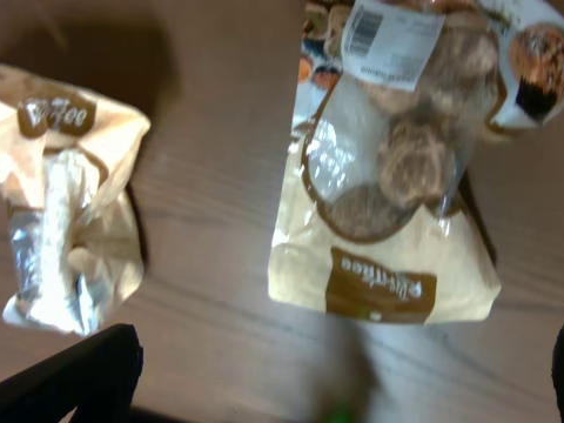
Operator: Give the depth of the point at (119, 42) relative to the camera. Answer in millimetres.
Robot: 249
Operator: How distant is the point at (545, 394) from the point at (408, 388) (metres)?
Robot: 0.099
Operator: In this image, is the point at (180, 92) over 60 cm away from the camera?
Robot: No.
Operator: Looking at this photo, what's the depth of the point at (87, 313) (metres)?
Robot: 0.260
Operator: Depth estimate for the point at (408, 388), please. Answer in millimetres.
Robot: 283
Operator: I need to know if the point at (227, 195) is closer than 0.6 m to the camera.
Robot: Yes.
